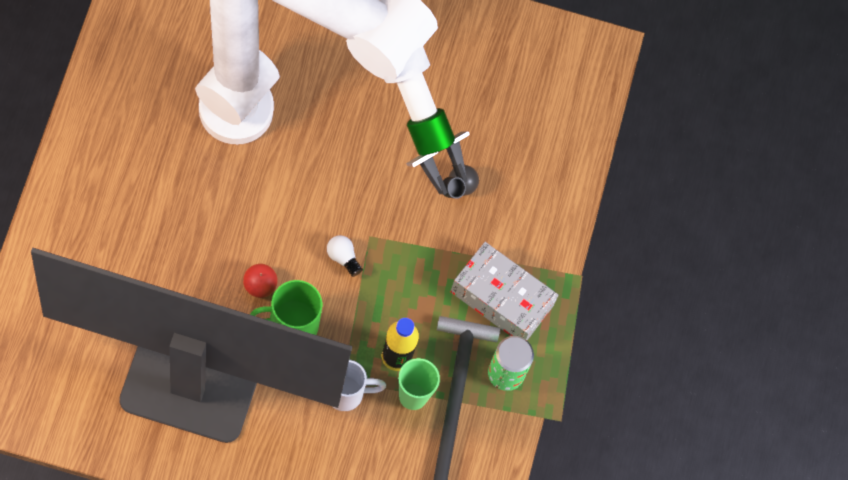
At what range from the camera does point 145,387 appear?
396.6 cm

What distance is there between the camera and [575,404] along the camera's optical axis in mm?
4951

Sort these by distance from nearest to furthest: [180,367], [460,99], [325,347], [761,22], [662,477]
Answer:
[325,347]
[180,367]
[460,99]
[662,477]
[761,22]

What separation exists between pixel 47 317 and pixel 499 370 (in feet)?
2.566

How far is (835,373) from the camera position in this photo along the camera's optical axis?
5035 mm

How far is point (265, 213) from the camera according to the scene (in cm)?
411.1

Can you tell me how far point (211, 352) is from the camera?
377.0 cm

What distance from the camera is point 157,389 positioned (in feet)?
13.016

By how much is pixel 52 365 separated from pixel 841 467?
186.7cm

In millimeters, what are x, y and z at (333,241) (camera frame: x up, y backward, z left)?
(-3, -4060, 162)

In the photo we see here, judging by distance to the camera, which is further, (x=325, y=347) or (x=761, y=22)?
(x=761, y=22)

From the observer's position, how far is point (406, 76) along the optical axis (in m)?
3.705

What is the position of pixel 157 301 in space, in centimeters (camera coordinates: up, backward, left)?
(-9.8, -360.4, 42.3)

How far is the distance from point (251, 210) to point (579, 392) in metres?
1.139

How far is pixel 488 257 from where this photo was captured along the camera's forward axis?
4.052 meters

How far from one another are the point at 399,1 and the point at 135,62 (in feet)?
2.306

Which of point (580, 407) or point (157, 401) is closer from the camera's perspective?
point (157, 401)
